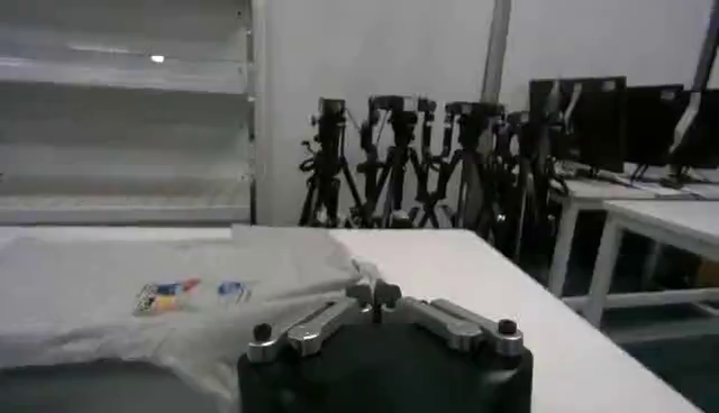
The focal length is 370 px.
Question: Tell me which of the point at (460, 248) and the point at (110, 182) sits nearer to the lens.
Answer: The point at (460, 248) is closest.

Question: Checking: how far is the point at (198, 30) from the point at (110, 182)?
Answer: Roughly 63 centimetres.

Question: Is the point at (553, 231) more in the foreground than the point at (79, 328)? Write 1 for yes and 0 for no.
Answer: 0

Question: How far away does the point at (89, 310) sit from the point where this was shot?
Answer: 44 centimetres.

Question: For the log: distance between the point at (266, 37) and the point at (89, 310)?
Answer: That's roughly 137 centimetres.

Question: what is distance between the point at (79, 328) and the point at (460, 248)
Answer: My estimate is 59 centimetres.

